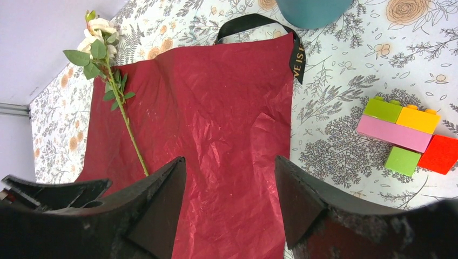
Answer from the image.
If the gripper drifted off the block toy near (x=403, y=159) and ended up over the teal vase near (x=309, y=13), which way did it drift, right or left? left
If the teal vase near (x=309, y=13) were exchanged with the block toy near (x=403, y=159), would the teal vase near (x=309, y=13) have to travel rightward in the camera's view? yes
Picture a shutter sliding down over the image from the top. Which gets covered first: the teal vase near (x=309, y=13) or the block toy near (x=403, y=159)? the teal vase
